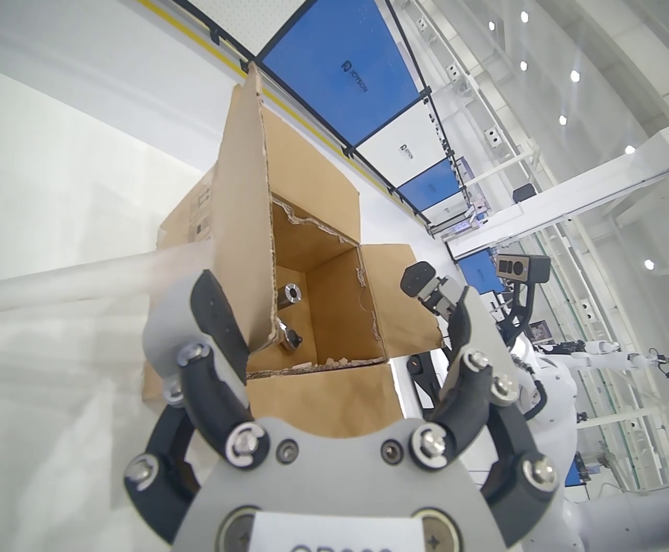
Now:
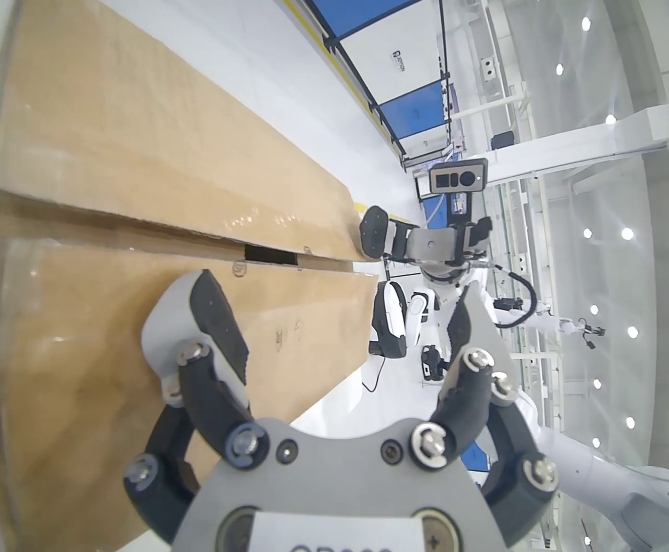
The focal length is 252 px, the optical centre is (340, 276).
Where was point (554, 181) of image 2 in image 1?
[594, 219]
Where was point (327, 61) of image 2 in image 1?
[348, 165]
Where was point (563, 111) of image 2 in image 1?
[578, 154]
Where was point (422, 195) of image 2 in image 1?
[456, 256]
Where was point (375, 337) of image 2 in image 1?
[429, 404]
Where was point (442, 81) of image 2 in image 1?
[449, 158]
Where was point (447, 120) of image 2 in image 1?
[462, 187]
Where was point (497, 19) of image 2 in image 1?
[490, 95]
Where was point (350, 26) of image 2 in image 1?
[363, 136]
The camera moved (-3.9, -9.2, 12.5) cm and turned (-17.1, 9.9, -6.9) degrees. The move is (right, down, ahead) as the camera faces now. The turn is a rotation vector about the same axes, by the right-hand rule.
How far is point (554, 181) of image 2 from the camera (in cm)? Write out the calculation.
Same point in image 1: (594, 219)
Lens distortion: too large to triangulate
Depth by eye ≈ 664.7 cm
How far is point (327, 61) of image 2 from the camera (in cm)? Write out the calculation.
Same point in image 1: (348, 165)
Lens distortion: too large to triangulate
Depth by eye ≈ 241.6 cm
